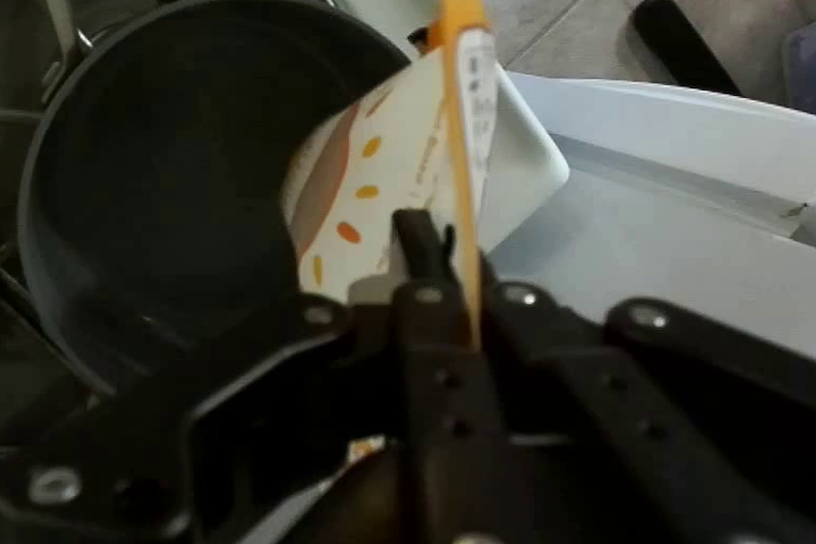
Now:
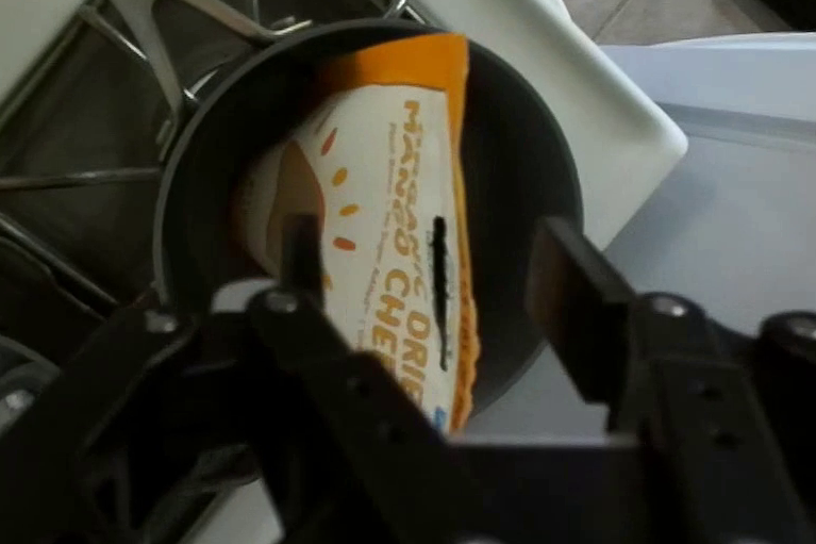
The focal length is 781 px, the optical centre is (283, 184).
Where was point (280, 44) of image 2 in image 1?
[186, 0]
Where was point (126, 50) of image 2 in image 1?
out of view
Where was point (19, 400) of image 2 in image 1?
out of view
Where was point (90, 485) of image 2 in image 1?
on the gripper
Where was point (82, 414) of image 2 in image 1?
on the gripper
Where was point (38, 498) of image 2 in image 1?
on the gripper
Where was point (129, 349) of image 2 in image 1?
on the gripper
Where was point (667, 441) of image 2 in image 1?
on the gripper
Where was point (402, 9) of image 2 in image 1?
out of view
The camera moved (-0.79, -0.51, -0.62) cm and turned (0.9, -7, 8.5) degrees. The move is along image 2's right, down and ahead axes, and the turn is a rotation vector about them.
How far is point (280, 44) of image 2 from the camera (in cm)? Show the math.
In image 1: (186, 0)
Lens distortion: small
Without the rotation = (186, 0) rotated by (-0.9, 7, -8.5) degrees = (257, 24)
Shift in x = 257 − 280 = -23 px
Pixels from centre = 257 − 283 = -26 px
Depth = (focal length × move right − pixels from centre × move ahead) / shift = (781 × (-0.79) − (-26) × (-0.62)) / (-23) = (-616.99 − 16.12) / (-23) = -633.11 / (-23) = 27.5 cm
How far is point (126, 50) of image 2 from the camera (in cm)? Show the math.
In image 1: out of view, so can't triangulate
Depth ≈ 37.4 cm
